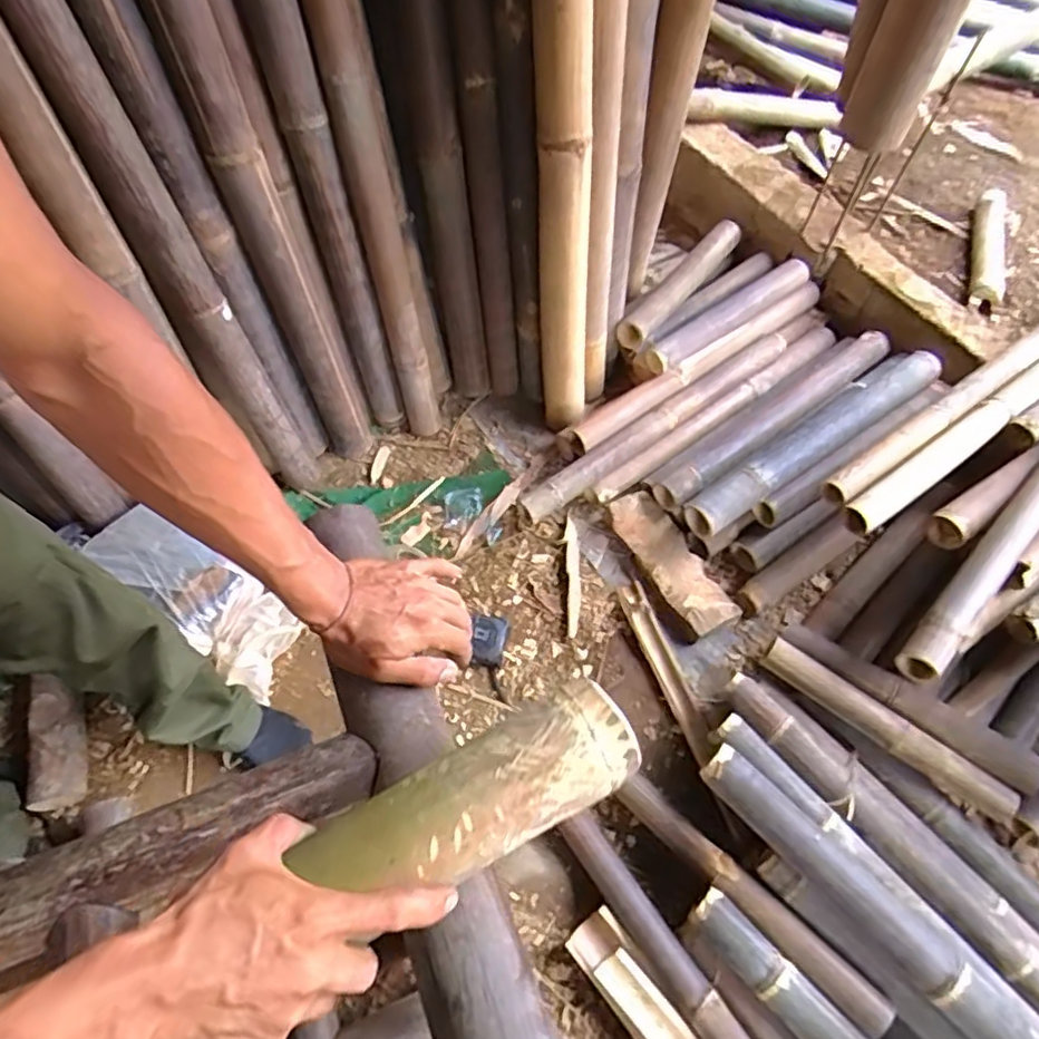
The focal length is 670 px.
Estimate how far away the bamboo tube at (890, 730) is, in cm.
101.6
